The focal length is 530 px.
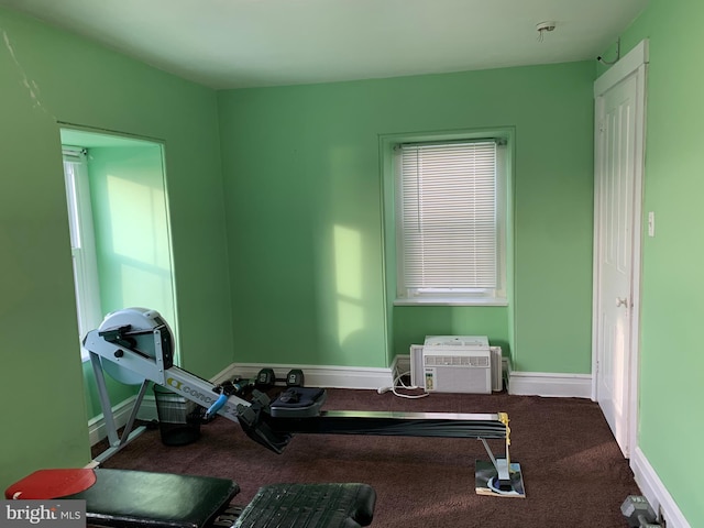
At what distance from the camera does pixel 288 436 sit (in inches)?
122

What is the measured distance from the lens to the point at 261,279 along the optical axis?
14.0 feet

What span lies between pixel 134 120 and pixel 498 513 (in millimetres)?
2959

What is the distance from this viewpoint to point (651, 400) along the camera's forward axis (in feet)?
8.42

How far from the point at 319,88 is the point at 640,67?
2.19 m

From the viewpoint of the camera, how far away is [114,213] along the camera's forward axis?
3617 millimetres

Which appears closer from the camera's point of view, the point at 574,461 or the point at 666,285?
the point at 666,285

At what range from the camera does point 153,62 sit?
3.28 m

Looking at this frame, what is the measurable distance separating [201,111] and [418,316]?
232 centimetres

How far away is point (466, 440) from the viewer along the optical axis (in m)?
3.23

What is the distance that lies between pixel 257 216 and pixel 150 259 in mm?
931

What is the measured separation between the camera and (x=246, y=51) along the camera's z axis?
312 centimetres

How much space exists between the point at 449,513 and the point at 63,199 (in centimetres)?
247

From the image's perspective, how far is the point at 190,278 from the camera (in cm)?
380

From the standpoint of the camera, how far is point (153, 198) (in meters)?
3.53

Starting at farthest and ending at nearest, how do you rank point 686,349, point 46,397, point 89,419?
point 89,419 → point 46,397 → point 686,349

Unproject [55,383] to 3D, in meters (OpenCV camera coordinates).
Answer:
(-1.49, 0.60, 2.66)

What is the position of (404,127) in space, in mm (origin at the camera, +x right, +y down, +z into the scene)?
(383, -1004, 3873)

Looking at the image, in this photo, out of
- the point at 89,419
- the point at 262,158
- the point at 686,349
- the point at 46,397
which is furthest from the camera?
the point at 262,158

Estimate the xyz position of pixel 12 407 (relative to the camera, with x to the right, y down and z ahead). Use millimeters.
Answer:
(-1553, 657, 2418)

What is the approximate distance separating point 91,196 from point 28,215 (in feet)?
3.89

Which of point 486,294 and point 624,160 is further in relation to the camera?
point 486,294

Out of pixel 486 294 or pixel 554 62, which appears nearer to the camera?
pixel 554 62
